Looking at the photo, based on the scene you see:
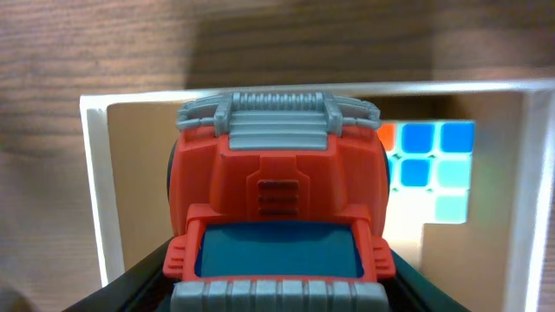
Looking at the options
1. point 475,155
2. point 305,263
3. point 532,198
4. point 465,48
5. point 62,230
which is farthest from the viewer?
point 62,230

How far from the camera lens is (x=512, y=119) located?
0.382 feet

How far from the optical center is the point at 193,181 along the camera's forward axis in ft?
0.250

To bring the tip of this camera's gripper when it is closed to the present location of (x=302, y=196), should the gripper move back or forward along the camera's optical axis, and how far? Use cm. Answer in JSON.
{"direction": "back", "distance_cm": 2.3}

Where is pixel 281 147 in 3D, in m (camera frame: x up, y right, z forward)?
(0.002, 0.002, 0.072)

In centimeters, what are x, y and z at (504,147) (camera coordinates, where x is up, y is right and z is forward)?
(0.3, 10.0, 12.1)

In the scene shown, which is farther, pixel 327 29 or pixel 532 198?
pixel 327 29

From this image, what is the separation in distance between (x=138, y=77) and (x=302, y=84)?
0.128 m

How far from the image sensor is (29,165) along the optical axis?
245 mm

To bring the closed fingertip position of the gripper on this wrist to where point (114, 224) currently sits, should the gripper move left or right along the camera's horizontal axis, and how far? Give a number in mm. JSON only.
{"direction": "left", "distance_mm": 80}

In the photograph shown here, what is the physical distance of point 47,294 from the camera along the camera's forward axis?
0.266 metres

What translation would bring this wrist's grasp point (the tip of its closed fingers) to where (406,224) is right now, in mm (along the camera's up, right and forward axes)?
(-18, 100, 117)

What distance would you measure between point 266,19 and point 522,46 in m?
0.173

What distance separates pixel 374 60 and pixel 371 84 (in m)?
0.017

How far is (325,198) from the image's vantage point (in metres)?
0.072

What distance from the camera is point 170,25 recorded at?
8.28 inches

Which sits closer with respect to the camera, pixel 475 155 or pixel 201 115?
pixel 201 115

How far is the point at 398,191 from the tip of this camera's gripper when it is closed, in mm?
89

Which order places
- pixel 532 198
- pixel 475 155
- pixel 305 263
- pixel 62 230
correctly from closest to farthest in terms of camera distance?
1. pixel 305 263
2. pixel 532 198
3. pixel 475 155
4. pixel 62 230

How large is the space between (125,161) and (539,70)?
0.265m

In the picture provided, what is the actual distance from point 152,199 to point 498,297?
0.184 metres

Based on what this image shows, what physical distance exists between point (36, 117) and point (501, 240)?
0.331 metres

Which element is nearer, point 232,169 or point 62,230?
point 232,169

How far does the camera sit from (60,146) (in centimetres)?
23.8

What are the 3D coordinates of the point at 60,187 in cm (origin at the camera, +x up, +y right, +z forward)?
(-2.9, -18.9, 24.5)

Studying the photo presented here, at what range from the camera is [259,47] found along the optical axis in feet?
0.675

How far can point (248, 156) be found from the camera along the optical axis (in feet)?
0.232
